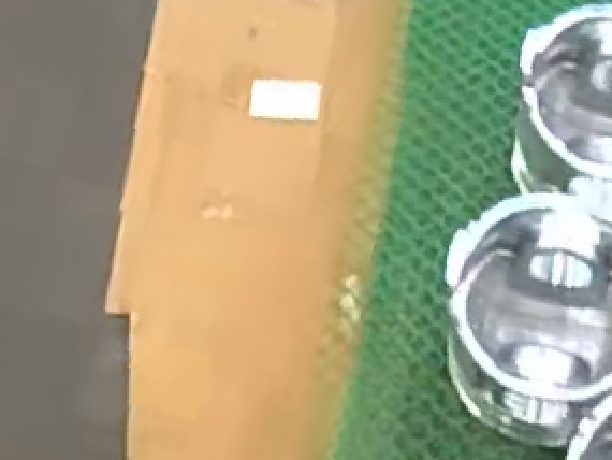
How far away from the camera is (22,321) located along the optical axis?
1.644 meters

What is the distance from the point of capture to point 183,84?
1.578m

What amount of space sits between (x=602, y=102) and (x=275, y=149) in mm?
977

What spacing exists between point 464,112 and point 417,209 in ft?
0.197

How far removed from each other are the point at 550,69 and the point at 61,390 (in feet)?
3.912

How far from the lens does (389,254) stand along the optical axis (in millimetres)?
609

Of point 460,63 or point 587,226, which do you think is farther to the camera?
point 460,63

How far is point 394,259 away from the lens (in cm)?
60.6

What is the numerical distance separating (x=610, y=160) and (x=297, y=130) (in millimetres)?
1016

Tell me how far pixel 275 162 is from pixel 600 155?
101.6cm

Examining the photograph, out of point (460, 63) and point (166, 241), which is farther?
point (166, 241)

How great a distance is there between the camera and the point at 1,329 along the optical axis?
64.24 inches

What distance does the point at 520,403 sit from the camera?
0.515 meters

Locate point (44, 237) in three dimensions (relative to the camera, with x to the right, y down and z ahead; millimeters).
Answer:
(-339, 9, 1645)

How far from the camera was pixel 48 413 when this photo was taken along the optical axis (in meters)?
1.654

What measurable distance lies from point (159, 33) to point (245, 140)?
17.9 cm

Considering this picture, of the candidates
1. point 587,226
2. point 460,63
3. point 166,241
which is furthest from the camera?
point 166,241

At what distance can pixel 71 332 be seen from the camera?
65.65 inches

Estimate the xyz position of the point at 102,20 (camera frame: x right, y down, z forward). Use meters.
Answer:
(-0.341, -0.352, 2.092)

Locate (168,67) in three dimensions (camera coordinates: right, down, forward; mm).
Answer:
(-174, -207, 1580)

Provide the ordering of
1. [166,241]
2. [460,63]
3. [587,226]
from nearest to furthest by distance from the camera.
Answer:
[587,226] < [460,63] < [166,241]

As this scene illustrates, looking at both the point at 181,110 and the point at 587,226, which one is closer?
the point at 587,226

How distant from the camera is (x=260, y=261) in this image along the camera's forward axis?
1.469 m
